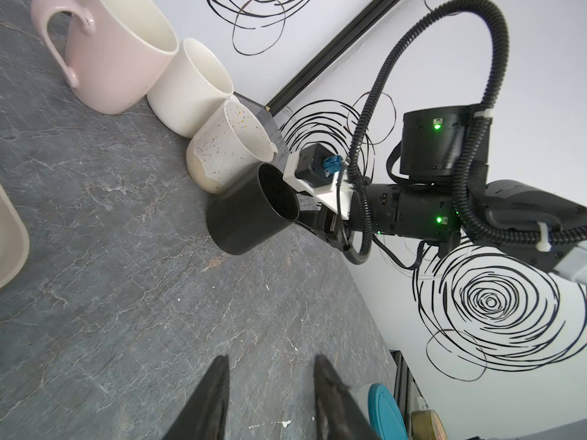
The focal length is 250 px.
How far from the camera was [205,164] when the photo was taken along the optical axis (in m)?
0.304

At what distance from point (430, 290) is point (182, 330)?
60.0 cm

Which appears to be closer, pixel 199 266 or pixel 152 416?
pixel 152 416

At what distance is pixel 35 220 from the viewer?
0.171 metres

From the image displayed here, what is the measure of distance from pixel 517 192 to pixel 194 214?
1.083ft

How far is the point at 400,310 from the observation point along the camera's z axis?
2.193 ft

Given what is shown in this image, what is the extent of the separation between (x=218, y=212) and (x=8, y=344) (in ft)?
0.683

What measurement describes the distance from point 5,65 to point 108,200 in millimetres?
137

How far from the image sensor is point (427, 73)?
0.591 meters

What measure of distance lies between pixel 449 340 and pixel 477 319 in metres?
0.078

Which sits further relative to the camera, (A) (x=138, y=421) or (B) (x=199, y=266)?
(B) (x=199, y=266)

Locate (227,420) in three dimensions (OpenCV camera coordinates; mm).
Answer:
(-63, 177, 227)

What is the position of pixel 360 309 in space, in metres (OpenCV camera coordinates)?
(0.155, 0.196, 0.598)

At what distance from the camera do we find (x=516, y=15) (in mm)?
525

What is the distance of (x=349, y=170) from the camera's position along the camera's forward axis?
25.3 cm

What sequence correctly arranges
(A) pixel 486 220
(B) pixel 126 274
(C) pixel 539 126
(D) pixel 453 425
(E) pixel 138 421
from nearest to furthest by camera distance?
(E) pixel 138 421, (B) pixel 126 274, (A) pixel 486 220, (C) pixel 539 126, (D) pixel 453 425

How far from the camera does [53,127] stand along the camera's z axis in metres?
0.209

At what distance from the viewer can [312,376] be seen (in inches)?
13.96

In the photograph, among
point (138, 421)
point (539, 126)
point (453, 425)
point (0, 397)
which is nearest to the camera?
point (0, 397)

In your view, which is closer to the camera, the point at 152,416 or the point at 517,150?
the point at 152,416

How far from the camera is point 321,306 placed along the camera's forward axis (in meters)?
0.458

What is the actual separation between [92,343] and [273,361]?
200 millimetres

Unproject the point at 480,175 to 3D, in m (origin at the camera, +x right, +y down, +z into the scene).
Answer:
(0.173, -0.039, 0.249)
